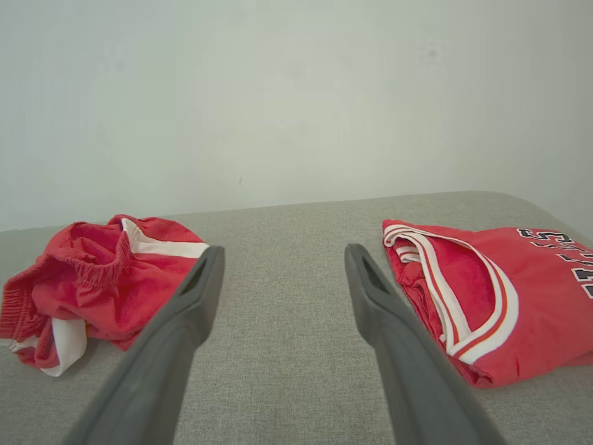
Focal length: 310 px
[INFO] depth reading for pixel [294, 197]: 66 centimetres
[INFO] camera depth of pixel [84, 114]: 61 centimetres
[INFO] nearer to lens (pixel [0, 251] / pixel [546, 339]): Pixel [546, 339]
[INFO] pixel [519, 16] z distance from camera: 51 centimetres
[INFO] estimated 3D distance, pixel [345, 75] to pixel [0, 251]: 63 centimetres
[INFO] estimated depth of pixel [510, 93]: 56 centimetres
